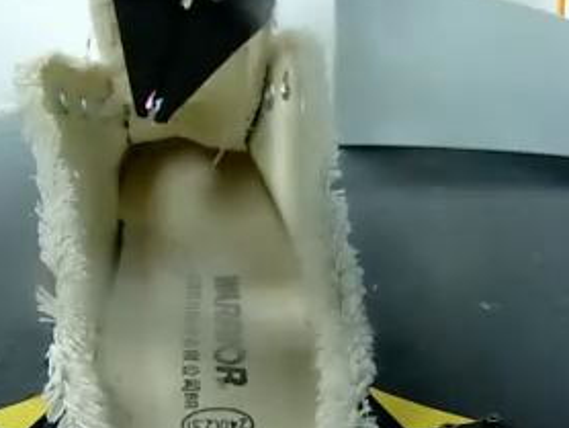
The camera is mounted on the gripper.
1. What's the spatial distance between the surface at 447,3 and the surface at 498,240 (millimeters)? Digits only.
199
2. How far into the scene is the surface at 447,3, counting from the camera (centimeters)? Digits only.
30.3
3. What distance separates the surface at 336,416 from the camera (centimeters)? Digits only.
7.7
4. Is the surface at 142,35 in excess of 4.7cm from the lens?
yes
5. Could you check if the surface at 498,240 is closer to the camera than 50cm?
yes
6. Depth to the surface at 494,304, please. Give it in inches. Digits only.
6.9
